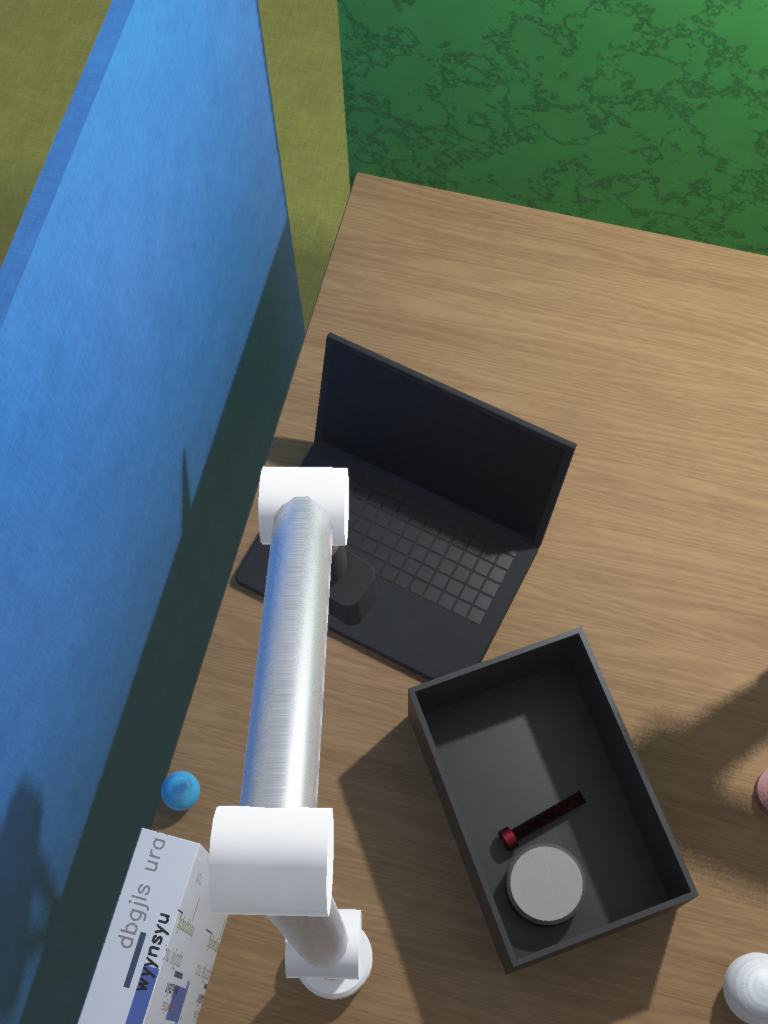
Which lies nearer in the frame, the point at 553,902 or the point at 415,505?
the point at 553,902

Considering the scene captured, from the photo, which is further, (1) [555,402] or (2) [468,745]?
(1) [555,402]

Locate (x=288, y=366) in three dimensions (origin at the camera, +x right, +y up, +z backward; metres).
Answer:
(-0.158, 0.241, -2.290)

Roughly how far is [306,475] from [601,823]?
0.646 m

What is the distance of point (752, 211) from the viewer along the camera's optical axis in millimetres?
1725

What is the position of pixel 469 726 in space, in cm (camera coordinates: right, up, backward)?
(9.7, -24.4, -157.2)

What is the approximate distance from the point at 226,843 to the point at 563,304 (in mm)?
1134

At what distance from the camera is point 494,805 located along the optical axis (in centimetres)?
153.8

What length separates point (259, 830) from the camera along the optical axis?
0.799 m

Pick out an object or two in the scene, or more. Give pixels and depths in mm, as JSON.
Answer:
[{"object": "ball", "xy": [180, 790], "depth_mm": 1511}, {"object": "laptop", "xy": [429, 506], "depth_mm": 1664}]

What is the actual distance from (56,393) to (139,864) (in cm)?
43.5

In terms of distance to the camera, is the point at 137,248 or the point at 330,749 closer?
the point at 137,248

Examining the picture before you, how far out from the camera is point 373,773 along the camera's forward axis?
155.7 centimetres

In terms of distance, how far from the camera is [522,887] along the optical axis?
1.471 m

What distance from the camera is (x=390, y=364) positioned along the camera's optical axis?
1.538 m

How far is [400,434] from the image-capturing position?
161.3 centimetres

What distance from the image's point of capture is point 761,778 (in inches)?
60.17

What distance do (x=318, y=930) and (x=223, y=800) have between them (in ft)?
1.833
